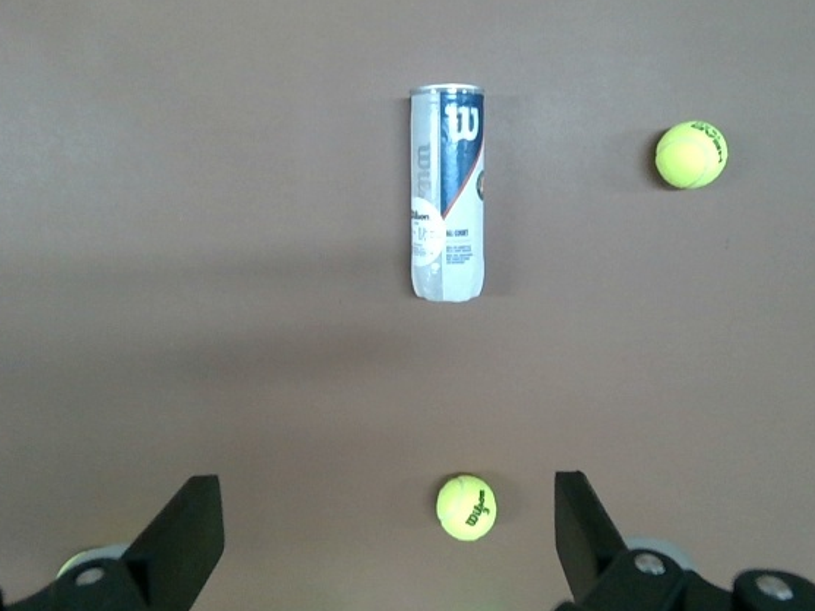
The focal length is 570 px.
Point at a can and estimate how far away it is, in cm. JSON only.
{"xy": [447, 192], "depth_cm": 54.7}
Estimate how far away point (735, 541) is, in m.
0.685
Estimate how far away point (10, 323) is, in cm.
64.9
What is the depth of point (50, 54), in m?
0.597
